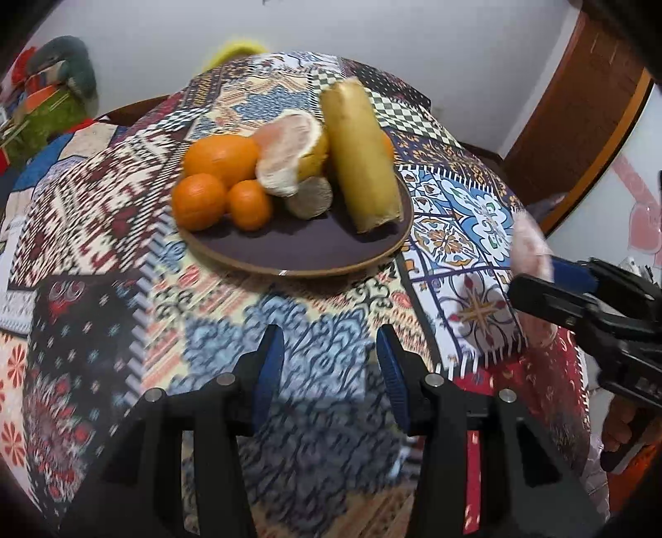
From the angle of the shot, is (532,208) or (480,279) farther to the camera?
(532,208)

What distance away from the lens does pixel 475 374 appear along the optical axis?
0.131 m

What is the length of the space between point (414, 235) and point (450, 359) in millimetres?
99

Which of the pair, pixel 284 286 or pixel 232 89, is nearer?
pixel 284 286

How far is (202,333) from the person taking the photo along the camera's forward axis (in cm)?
12.4

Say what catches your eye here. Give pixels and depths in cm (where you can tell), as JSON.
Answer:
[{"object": "blurred segment", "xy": [530, 244], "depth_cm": 9.9}, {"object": "wooden door", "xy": [579, 104]}, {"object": "plate", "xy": [298, 248], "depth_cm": 16.2}]

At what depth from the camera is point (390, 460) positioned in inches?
3.76

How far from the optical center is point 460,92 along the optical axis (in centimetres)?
124.8

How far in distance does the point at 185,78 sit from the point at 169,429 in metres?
1.477

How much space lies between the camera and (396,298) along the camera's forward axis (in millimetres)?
160

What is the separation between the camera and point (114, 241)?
0.131 meters

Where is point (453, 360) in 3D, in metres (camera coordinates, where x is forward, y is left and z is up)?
(0.136, -0.074, -0.057)

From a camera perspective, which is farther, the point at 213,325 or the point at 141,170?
the point at 141,170

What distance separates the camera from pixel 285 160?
14.0cm

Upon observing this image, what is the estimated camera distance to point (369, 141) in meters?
0.146

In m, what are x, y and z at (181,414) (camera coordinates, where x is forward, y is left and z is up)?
(0.058, 0.047, -0.045)

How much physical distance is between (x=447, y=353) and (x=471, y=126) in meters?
2.045

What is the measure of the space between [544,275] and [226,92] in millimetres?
462
